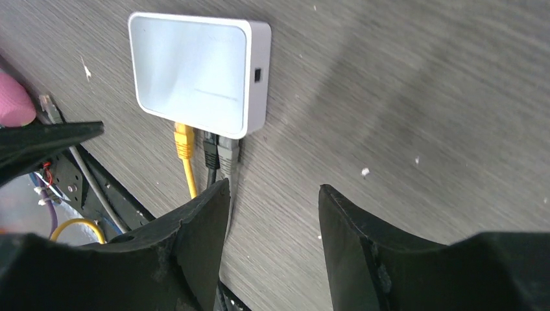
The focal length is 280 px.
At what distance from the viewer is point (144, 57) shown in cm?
19.5

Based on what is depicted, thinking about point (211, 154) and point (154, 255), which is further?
point (211, 154)

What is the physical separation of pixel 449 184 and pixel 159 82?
19.2cm

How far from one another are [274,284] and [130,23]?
23.1 centimetres

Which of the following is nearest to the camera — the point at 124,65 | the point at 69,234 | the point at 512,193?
the point at 512,193

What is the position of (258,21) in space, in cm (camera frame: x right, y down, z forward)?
(-1.1, -8.2, 16.9)

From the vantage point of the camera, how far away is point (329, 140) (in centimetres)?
17.2

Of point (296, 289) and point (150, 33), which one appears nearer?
point (150, 33)

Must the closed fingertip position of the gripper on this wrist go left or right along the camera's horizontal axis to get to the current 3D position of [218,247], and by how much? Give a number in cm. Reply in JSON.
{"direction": "left", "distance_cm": 2.3}

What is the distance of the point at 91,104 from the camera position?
0.290 m

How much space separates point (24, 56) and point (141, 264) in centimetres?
40.4

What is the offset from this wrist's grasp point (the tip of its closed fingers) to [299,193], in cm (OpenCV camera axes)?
(1.9, 0.9, 4.7)

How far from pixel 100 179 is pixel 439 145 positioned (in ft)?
1.149

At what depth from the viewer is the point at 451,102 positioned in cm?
13.4

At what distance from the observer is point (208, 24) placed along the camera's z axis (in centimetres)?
16.1

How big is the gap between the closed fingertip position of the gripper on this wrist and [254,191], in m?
0.069

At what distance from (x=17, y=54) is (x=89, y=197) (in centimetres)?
18.8

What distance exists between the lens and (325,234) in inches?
4.92

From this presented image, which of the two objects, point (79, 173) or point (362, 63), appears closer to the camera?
point (362, 63)

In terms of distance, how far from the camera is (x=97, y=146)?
311mm

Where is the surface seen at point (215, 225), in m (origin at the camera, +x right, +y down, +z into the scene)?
(-0.026, 0.029, 0.116)

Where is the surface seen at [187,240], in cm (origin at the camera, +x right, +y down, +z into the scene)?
(-2.6, 2.5, 8.3)

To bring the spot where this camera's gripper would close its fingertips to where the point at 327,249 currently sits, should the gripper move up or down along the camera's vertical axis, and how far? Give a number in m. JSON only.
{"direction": "down", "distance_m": 0.023}

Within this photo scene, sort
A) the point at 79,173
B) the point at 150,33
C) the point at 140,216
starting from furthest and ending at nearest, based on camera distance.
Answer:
the point at 79,173 > the point at 140,216 > the point at 150,33

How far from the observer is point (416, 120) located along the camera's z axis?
14.4 centimetres

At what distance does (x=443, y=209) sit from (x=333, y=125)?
0.076 m

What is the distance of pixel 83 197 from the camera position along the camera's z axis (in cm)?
35.7
